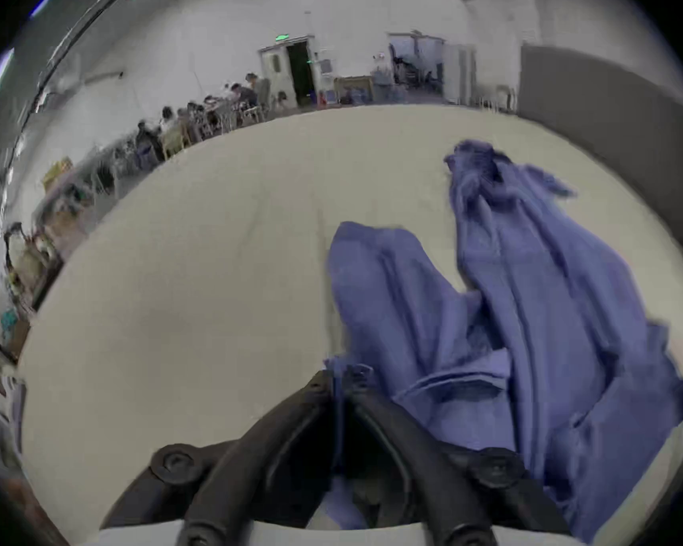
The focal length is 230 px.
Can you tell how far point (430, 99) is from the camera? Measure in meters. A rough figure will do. 5.17
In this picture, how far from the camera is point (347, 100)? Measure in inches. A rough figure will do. 196
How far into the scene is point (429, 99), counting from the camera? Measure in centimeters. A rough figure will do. 512
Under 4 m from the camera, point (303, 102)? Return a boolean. False
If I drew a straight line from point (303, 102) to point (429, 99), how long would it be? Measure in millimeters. 3771
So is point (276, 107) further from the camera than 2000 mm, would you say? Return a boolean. True
